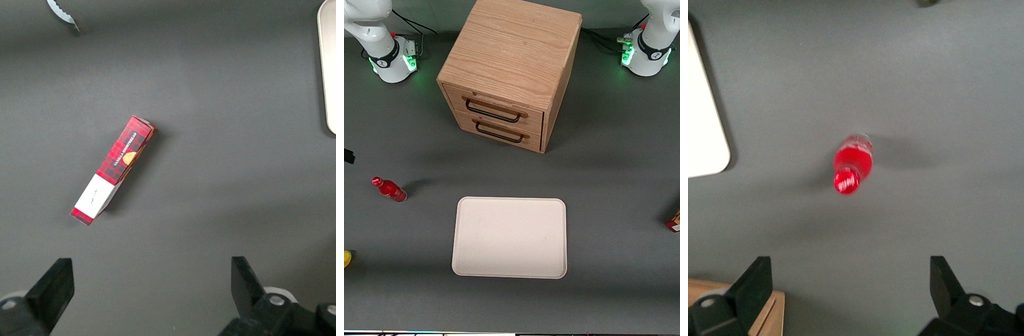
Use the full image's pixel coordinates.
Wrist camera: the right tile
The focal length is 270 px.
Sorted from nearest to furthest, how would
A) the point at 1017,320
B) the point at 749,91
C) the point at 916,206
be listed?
1. the point at 1017,320
2. the point at 749,91
3. the point at 916,206

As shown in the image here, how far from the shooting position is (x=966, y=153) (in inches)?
17.57

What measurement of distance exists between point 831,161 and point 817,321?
1.119 feet

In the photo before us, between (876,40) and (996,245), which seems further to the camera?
(996,245)

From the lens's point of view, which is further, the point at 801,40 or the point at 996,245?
the point at 996,245

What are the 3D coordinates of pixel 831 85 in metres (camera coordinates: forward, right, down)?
(0.429, -0.038, -0.132)

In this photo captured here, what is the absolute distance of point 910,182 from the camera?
465mm

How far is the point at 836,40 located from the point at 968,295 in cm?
40.4

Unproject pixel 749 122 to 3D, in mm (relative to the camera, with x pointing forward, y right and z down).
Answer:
(451, -175, -76)

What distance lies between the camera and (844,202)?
1.575 feet

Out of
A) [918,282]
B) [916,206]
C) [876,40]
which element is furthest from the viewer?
[918,282]

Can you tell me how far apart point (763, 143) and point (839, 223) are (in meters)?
0.19

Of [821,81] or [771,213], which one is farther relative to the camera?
[771,213]

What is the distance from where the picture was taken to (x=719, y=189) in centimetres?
48.6

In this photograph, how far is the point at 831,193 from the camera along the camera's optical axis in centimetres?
47.7

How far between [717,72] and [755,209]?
23.7 centimetres

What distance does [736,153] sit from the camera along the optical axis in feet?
1.53

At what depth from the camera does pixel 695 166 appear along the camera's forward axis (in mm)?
474

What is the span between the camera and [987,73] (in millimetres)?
411

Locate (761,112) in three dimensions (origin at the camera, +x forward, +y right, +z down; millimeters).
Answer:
(446, -154, -91)

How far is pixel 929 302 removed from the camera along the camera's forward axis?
527mm

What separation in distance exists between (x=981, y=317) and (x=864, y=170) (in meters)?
0.24
